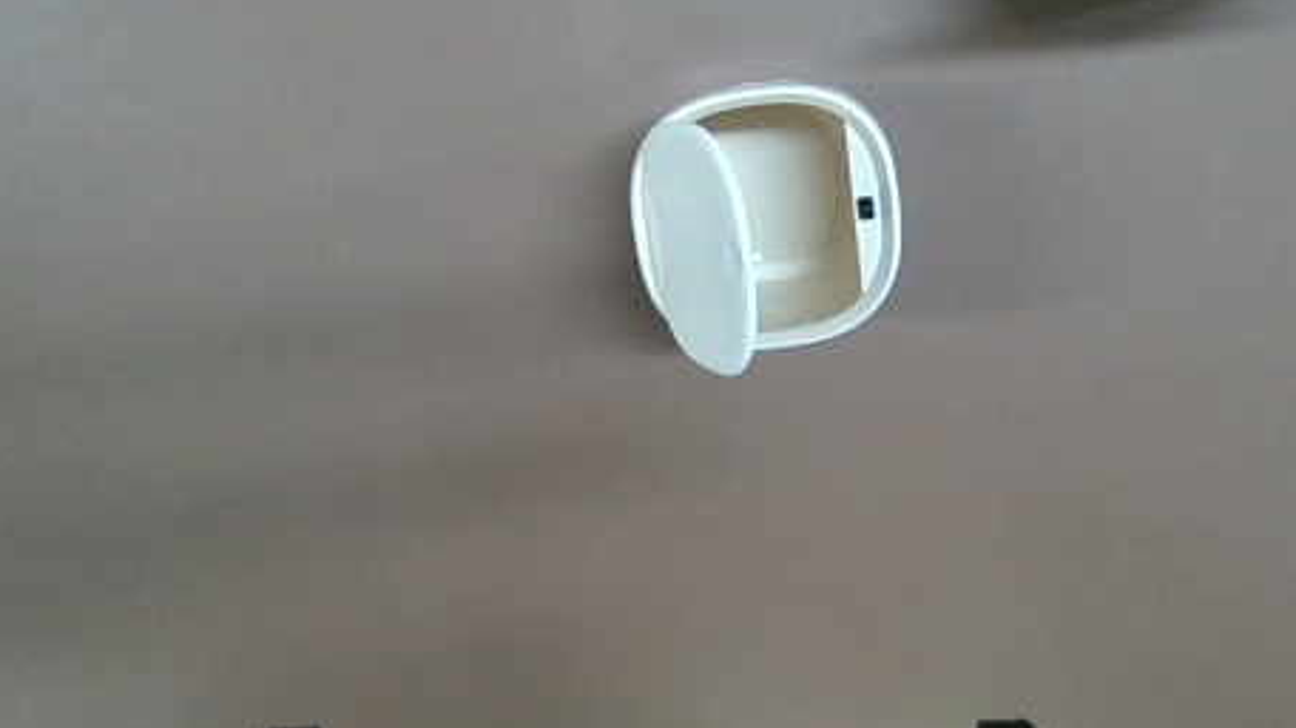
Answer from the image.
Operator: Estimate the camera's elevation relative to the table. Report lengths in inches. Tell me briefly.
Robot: The camera is 26.8 in above the table.
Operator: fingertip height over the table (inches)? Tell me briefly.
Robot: The tool tip's height over the table is 21.4 in.
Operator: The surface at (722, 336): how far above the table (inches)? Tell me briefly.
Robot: Relative to the table, the height of the surface at (722, 336) is 6.1 in.
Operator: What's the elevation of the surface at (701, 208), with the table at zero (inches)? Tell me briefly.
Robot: Measured up from the table, the surface at (701, 208) is at 5.7 in.
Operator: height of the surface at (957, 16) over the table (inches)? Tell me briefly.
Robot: Relative to the table, the height of the surface at (957, 16) is 0.0 in.
